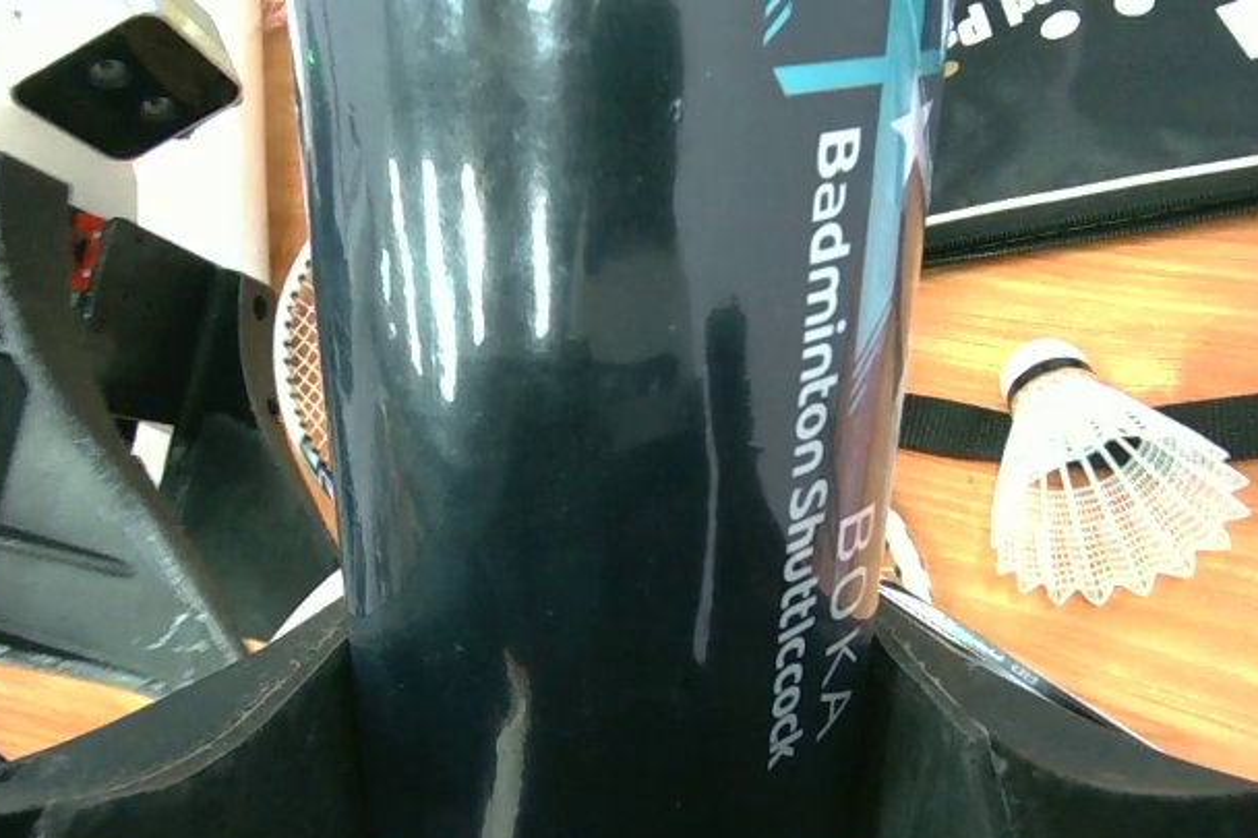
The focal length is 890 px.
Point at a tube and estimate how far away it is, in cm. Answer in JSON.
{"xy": [615, 176], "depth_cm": 7.1}
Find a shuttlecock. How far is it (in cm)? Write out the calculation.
Pixel: (1114, 501)
Edges: (1024, 591), (1149, 409)
Apparent size = √((1149 − 1024)² + (591 − 409)²) = 221 px
Real size ≈ 5.9 cm
Distance from the camera = focal length × real size ÷ apparent size = 890 × 5.9 ÷ 221 = 23.8 cm
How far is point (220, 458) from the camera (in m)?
0.25
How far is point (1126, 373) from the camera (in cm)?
28.2
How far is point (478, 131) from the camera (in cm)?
7.2
